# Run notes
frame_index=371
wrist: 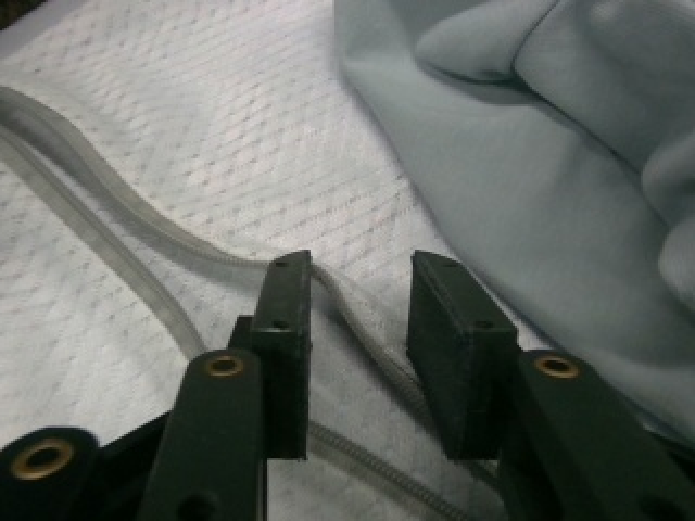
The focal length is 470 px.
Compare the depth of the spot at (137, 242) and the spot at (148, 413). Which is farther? the spot at (137, 242)
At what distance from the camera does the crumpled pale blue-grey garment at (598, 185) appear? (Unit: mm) 103 mm
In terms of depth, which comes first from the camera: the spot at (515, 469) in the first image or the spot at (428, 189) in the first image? the spot at (515, 469) in the first image
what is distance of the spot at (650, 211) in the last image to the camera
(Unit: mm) 101 mm
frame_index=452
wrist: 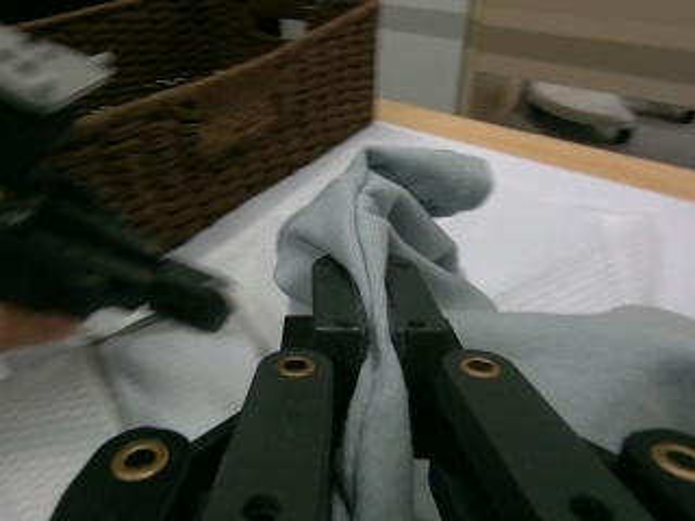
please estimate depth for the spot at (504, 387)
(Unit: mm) 67 mm
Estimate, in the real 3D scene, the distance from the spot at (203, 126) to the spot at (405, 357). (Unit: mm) 286 mm
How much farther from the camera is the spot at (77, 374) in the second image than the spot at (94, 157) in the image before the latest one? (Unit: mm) 127 mm
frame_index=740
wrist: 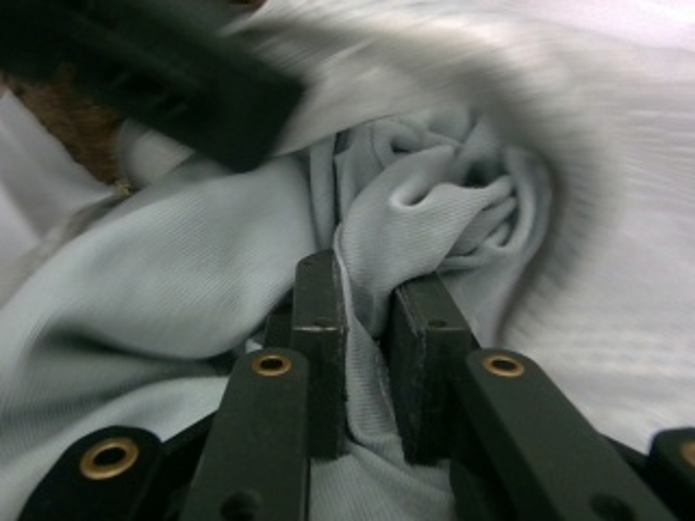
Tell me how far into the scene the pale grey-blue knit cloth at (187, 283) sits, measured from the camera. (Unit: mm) 92 mm
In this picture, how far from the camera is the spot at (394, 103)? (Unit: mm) 94 mm
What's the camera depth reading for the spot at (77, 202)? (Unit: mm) 191 mm
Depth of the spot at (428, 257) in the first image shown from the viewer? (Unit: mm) 93 mm
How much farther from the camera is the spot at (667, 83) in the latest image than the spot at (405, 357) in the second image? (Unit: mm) 177 mm
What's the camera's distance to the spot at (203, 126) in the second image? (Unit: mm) 320 mm
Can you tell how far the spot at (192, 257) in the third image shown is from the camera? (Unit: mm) 93 mm
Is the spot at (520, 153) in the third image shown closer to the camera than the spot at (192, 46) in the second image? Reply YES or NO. YES
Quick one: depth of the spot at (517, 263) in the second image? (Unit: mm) 329 mm
